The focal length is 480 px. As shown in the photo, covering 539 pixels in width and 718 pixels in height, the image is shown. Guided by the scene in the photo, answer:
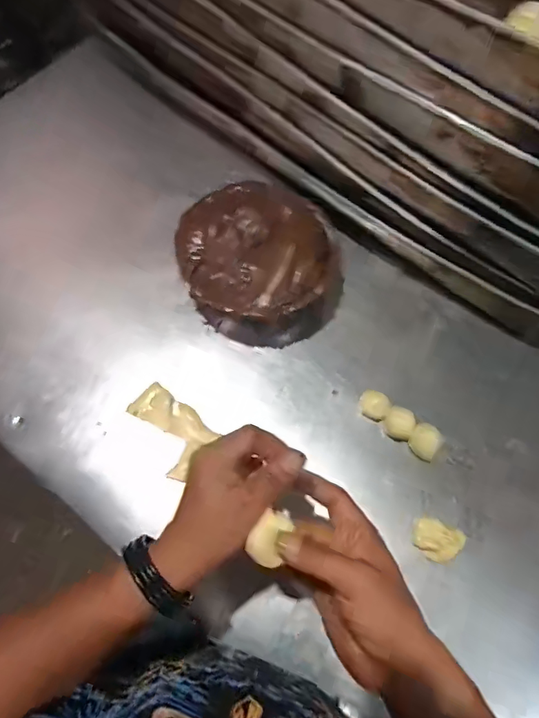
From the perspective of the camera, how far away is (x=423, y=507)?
0.491 meters

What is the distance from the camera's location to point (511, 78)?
0.366 metres

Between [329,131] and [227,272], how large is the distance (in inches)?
7.77

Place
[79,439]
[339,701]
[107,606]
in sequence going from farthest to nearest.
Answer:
[79,439], [339,701], [107,606]

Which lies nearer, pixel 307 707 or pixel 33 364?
pixel 307 707

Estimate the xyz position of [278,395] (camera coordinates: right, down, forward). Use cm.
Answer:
(1.0, 4.2, 53.6)

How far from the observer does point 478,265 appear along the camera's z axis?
0.530 meters

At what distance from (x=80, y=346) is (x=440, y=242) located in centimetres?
42.5

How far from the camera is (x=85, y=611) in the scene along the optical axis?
0.311m

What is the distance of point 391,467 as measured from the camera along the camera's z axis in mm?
510

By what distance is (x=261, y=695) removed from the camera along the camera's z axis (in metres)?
0.317

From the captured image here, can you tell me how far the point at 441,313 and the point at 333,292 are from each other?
0.423 feet

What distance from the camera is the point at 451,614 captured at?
455 millimetres

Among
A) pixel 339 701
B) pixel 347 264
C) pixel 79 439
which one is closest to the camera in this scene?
pixel 339 701

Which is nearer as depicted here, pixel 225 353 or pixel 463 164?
pixel 463 164

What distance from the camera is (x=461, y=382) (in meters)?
0.545

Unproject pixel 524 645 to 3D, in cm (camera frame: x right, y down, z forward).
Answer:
(24.3, 27.3, 45.3)

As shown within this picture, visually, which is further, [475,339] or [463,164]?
[475,339]

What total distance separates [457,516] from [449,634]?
108 millimetres

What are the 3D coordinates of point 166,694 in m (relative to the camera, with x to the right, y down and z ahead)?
(-0.064, 0.208, 0.294)

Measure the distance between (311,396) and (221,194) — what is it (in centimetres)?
25.4

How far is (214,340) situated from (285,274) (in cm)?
11.5

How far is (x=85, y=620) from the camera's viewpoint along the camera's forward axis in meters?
0.309
